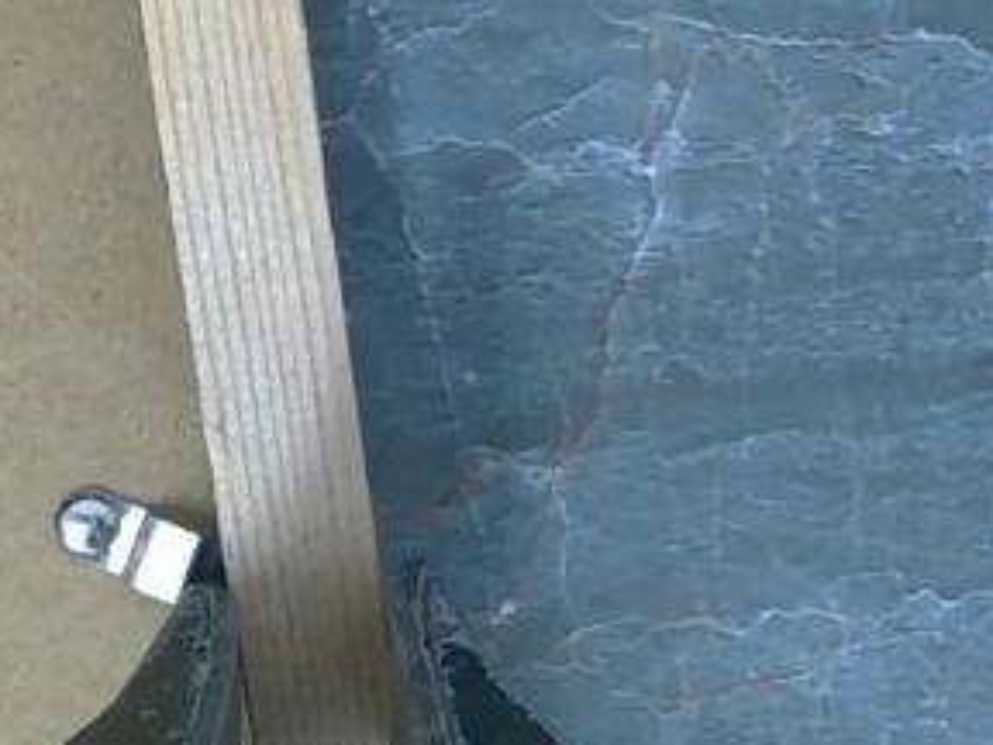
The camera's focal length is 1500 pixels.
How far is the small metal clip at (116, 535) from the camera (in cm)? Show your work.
True size ≈ 1.5 cm
Edge pixels: (60, 508), (190, 572)
Size in the image = √((190 − 60)² + (572 − 508)²) = 145 px
Depth = focal length × true size ÷ size in the image = 1500 × 1.5 ÷ 145 = 15.5 cm
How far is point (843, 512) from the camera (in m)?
0.168
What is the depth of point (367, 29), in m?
0.156
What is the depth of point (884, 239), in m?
0.164
